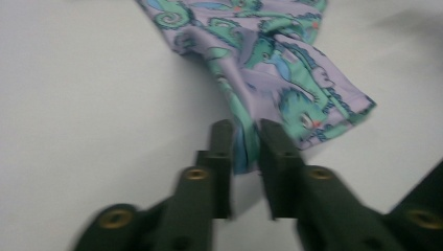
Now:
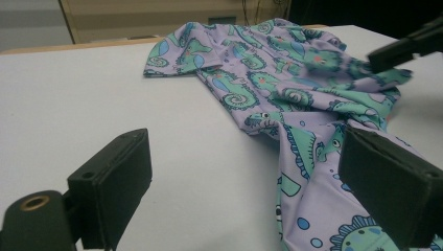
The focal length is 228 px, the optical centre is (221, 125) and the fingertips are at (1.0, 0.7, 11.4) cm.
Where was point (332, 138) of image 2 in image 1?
[261, 52]
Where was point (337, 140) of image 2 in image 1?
[267, 53]
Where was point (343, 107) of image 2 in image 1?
[270, 24]
